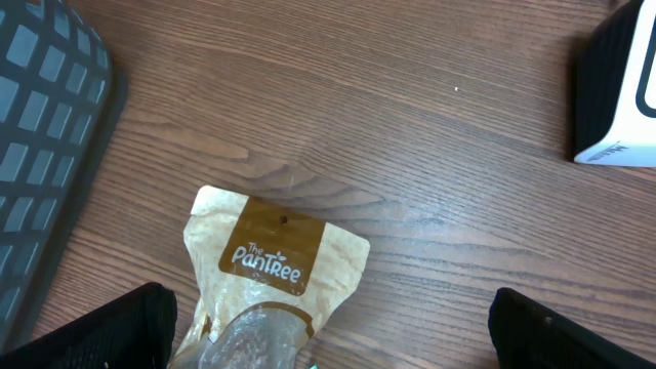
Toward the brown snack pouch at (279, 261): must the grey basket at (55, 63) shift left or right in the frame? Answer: Right.
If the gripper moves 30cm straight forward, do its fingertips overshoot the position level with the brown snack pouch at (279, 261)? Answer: Yes.
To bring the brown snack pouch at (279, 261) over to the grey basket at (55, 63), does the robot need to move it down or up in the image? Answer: Up.
